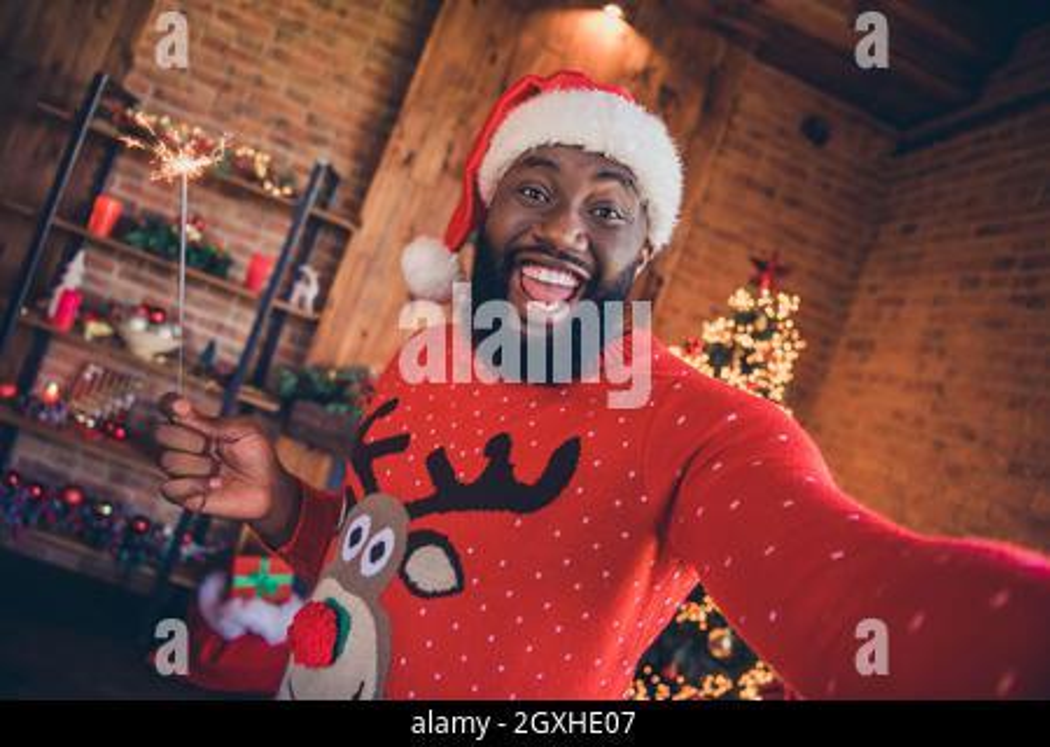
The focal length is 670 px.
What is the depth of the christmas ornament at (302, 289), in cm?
370.3
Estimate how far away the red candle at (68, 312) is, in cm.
342.4
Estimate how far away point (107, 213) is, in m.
3.527
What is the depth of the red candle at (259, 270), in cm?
366.8
